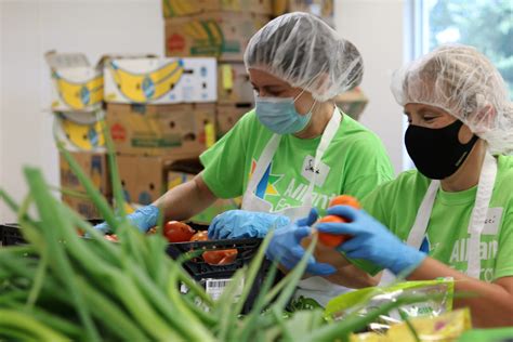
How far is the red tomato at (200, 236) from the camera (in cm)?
197.9
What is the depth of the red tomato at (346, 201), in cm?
140.6
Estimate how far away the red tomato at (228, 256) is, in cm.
164.6
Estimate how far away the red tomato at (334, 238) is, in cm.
138.2
